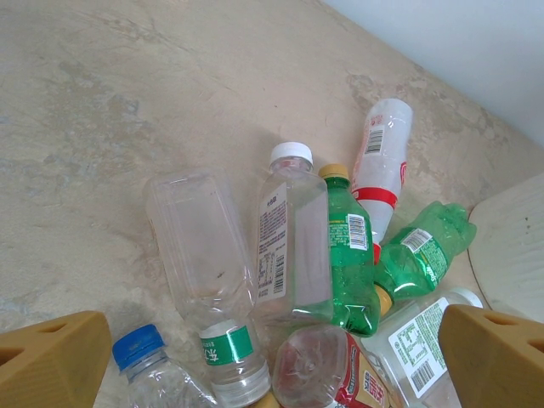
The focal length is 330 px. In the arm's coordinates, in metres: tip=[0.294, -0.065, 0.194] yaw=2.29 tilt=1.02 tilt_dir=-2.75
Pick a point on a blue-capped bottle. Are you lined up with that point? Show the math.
Blue-capped bottle: at (149, 361)
Going straight down, the gripper lands at: (162, 350)
Offset right in the picture: about -0.008 m
Offset up in the picture: about -0.008 m
Picture right, in the arm's axes = (cos(yaw), sin(yaw)) = (cos(2.29), sin(2.29)) = (-0.659, 0.752)
Picture up, in the arm's axes = (-sin(yaw), cos(yaw)) = (-0.752, -0.659)
Move = offset right * picture right + offset up * picture up = -0.008 * (-0.659, 0.752) + (-0.008) * (-0.752, -0.659) = (0.011, -0.001) m
New position = tip + move = (0.294, -0.065) + (0.011, -0.001) = (0.305, -0.066) m
Length of the move = sqrt(0.011^2 + (-0.001)^2) = 0.011 m
Lined up (within 0.02 m)? 0.011 < 0.02, so yes
